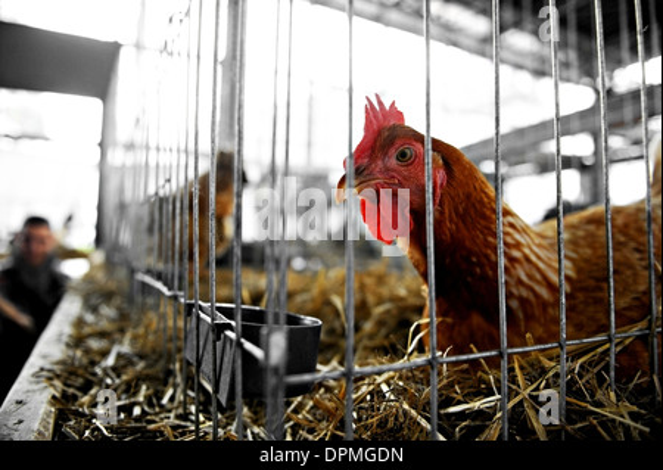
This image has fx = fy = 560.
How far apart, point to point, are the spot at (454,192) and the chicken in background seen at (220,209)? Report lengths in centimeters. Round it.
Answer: 56 cm
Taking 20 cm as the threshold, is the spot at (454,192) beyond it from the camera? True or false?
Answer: true
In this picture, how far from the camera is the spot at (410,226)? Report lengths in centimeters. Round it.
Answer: 42 cm
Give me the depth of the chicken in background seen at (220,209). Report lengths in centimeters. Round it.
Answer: 91 cm
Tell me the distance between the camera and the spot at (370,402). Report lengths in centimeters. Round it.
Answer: 39 cm
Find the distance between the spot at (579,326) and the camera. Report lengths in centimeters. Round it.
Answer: 43 cm
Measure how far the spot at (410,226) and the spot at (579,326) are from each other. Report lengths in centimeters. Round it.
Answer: 15 cm
